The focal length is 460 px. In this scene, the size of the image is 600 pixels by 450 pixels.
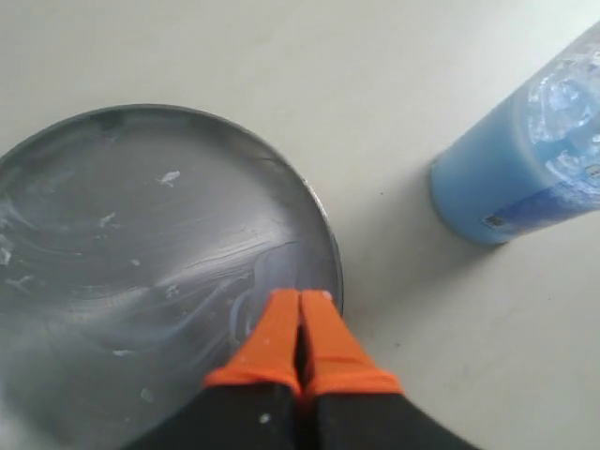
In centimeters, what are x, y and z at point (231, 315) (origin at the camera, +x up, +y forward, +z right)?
(-7.7, 31.8, -4.6)

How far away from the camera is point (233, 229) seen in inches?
13.17

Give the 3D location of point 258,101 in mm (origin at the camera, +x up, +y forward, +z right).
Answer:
(81, 366, -32)

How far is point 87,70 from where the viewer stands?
0.351 m

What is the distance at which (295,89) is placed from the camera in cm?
37.4

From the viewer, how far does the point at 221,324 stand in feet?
1.034

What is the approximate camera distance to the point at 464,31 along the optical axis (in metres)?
0.415

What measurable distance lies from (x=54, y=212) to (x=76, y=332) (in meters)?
0.082

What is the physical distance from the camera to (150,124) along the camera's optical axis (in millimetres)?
339

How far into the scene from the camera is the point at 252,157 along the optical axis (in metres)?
0.345

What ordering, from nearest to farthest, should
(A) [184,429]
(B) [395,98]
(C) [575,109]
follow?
(A) [184,429] < (C) [575,109] < (B) [395,98]

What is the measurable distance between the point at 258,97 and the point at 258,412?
0.323 metres

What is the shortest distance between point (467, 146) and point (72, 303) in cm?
28.4

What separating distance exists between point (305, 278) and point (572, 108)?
0.632ft

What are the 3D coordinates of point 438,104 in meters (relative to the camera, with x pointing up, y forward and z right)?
(0.084, 0.390, 0.118)

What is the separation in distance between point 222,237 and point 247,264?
0.086 feet

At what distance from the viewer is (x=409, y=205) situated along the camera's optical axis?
361 mm

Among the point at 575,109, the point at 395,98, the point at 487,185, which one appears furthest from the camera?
the point at 395,98

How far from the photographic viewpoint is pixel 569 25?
43.5 cm

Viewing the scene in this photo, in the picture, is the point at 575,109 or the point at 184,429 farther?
the point at 575,109

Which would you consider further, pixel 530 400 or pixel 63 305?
pixel 530 400

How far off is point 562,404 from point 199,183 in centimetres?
30.8
